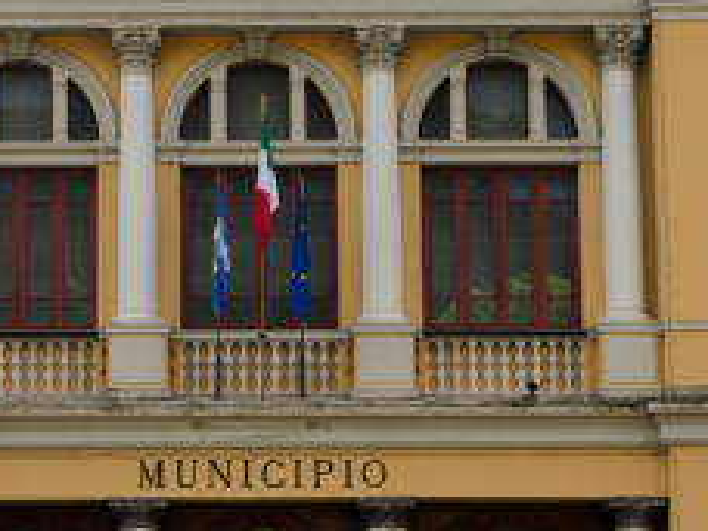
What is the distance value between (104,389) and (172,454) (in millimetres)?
1044

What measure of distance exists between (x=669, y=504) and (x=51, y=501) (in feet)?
21.6

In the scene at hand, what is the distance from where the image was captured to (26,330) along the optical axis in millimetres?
21597

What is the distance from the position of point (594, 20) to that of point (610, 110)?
101 centimetres

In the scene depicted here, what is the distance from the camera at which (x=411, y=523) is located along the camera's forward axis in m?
21.9

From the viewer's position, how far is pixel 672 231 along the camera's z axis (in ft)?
71.1

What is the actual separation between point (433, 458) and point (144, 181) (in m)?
4.33

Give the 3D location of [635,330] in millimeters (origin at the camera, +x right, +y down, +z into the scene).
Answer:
(3011, 702, 21653)

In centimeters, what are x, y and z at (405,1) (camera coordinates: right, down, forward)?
(56, -291, 2222)

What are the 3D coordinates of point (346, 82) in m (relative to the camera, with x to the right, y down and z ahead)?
(-0.09, -2.04, 22.39)

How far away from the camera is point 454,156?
22362mm

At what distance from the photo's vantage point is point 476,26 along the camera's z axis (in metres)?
22.3

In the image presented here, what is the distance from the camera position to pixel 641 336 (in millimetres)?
21702

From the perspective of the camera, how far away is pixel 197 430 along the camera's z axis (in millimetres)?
21222

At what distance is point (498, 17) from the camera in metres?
22.2

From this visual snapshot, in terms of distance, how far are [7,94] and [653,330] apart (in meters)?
7.60

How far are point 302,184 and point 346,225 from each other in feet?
2.26

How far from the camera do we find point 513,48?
22547 mm
